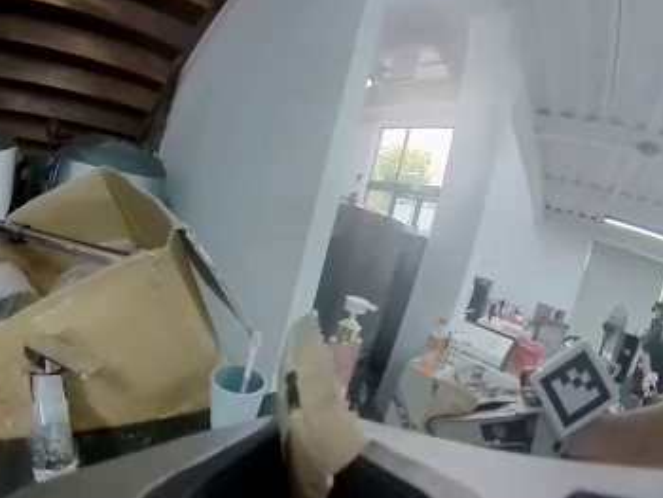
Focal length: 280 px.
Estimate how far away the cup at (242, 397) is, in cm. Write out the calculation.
Actual size ~ 6.8 cm
Edges: (213, 397), (262, 397)
Size in the image = 262 - 213 = 49 px
Distance from the camera = focal length * actual size / size in the image = 280 * 6.8 / 49 = 38.9 cm
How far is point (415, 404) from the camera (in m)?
1.010
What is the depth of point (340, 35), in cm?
74.3
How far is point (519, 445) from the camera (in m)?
0.216
